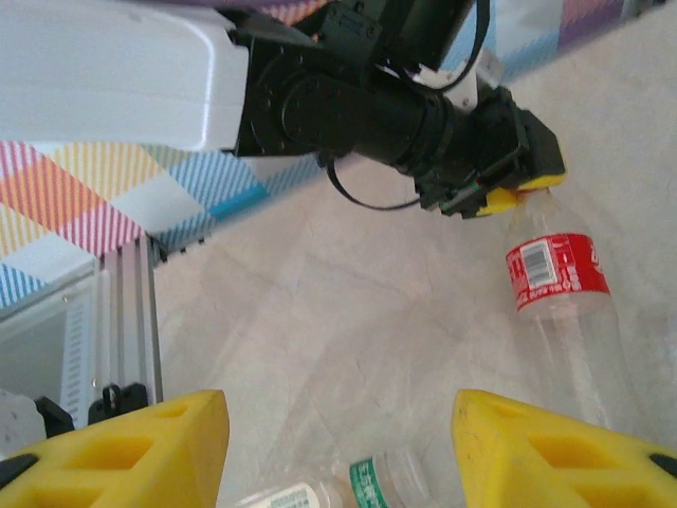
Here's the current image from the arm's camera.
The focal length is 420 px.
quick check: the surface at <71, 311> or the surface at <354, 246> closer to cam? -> surface at <354, 246>
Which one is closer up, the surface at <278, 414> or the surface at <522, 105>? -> surface at <278, 414>
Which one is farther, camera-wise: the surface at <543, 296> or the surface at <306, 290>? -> surface at <306, 290>
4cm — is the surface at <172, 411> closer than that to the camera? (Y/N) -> N
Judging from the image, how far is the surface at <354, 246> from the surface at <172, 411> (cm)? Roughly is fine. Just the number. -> 38
